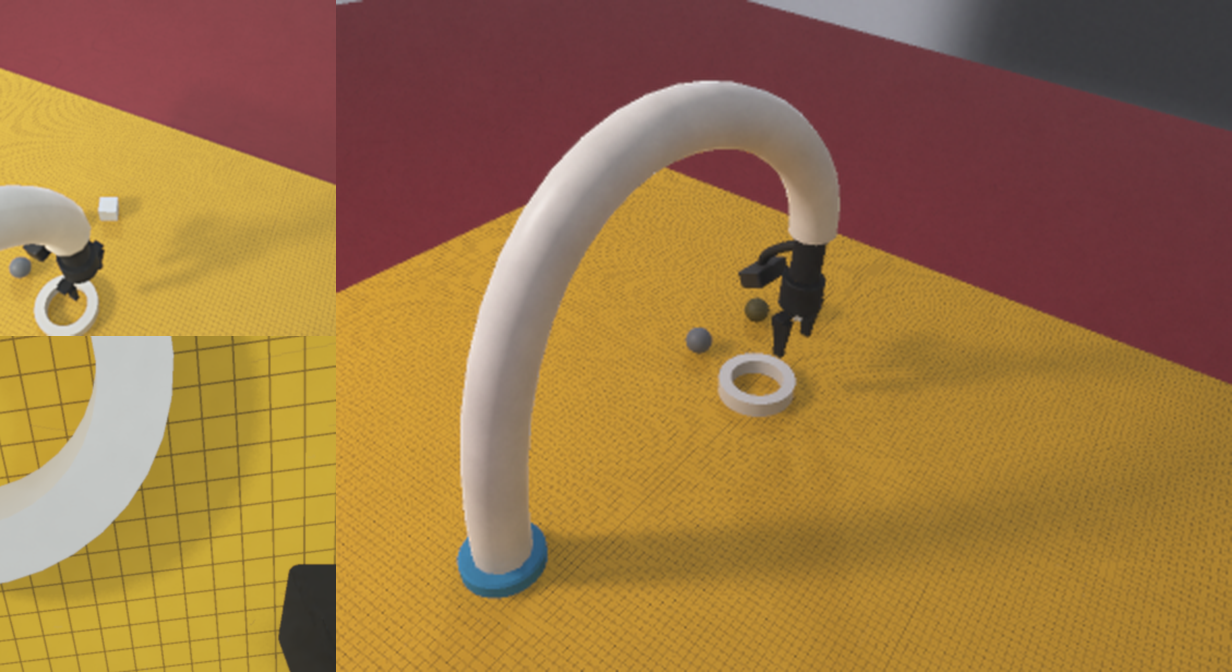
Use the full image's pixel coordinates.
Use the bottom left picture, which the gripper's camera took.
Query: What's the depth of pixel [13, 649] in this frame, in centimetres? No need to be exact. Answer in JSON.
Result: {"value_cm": 19}
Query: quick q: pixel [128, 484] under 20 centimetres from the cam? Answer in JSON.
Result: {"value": true}
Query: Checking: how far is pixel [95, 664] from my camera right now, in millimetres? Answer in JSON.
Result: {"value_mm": 197}
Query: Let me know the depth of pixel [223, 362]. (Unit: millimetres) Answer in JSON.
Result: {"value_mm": 159}
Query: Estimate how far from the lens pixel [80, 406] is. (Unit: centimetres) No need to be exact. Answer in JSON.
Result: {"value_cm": 16}
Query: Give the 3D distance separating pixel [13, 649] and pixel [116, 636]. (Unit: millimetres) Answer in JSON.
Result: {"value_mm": 34}
